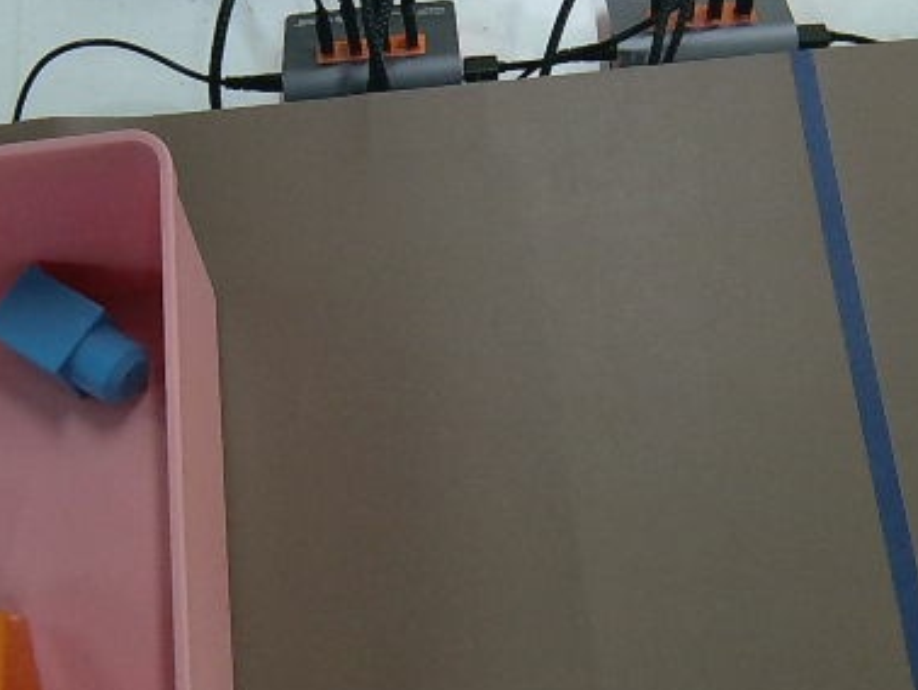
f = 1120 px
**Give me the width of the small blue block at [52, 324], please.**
roughly 3.0cm

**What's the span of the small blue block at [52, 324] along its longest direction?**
roughly 6.3cm

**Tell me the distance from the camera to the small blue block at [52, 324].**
roughly 42.8cm

